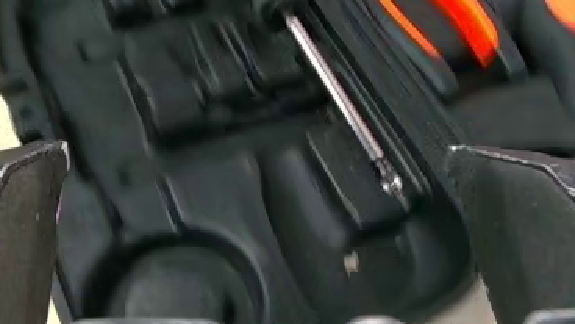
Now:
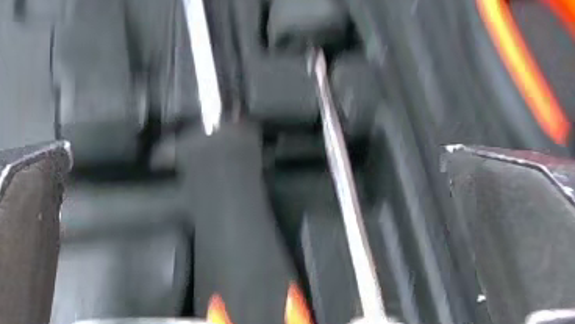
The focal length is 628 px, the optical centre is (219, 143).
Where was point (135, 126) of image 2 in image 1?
[198, 103]
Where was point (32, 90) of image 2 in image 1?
[113, 103]
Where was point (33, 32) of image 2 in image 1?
[99, 69]
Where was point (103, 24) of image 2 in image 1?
[155, 50]
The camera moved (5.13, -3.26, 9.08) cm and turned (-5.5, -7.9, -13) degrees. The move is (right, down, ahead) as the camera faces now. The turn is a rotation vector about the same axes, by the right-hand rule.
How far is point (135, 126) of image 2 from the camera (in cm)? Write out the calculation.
Same point in image 1: (198, 103)
Lens distortion: small
Without the rotation = (198, 103) rotated by (5.5, 7.9, 13) degrees = (301, 48)
Parallax in x = 301 - 135 = 166 px
Pixels from centre = 301 - 219 = 82 px
Depth = (focal length · move right - pixels from centre · move ahead) / parallax = (628 · 5.13 - 82 · 9.08) / 166 = (3221.64 - 744.56) / 166 = 2477.08 / 166 = 14.9 cm
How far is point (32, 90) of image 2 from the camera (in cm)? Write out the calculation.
Same point in image 1: (113, 103)
Lens distortion: small
Without the rotation = (113, 103) rotated by (5.5, 7.9, 13) degrees = (218, 30)
Parallax in x = 218 - 32 = 186 px
Pixels from centre = 218 - 219 = -1 px
Depth = (focal length · move right - pixels from centre · move ahead) / parallax = (628 · 5.13 - (-1) · 9.08) / 186 = (3221.64 - (-9.08)) / 186 = 3230.72 / 186 = 17.4 cm
